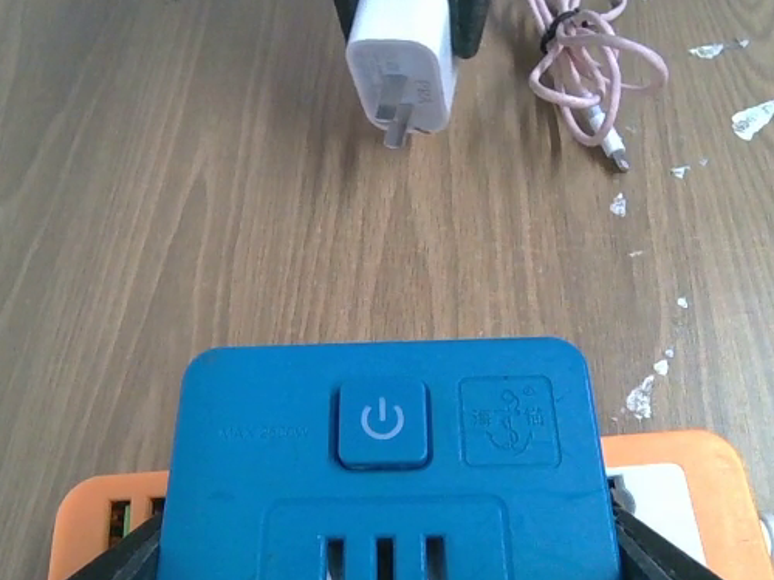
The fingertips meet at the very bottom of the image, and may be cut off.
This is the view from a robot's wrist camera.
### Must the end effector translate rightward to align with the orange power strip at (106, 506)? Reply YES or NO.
NO

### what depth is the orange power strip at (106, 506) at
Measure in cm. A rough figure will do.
14

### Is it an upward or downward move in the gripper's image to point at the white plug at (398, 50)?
up

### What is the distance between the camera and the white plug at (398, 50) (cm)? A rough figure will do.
16

